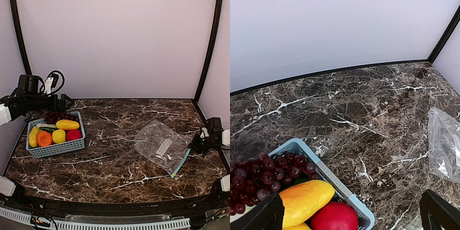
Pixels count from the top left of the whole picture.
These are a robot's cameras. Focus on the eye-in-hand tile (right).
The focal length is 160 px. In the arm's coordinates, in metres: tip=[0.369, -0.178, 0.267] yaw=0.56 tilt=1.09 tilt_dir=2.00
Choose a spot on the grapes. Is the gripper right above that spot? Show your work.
Grapes: pixel (252, 177)
Where the gripper would land: (326, 214)
Offset right in the picture: about -0.116 m
Offset up in the picture: about 0.039 m
Picture right, in the arm's axes = (cos(yaw), sin(yaw)) = (cos(0.56), sin(0.56)) = (0.847, 0.531)
Picture up, in the arm's axes = (-sin(yaw), cos(yaw)) = (-0.531, 0.847)
Move = offset right * picture right + offset up * picture up = -0.116 * (0.847, 0.531) + 0.039 * (-0.531, 0.847) = (-0.119, -0.029) m
New position = tip + move = (0.369, -0.178) + (-0.119, -0.029) = (0.250, -0.207) m
Distance to move = sqrt((-0.119)^2 + (-0.029)^2) = 0.122 m
Lined up (within 0.02 m)? 0.122 >= 0.02, so no
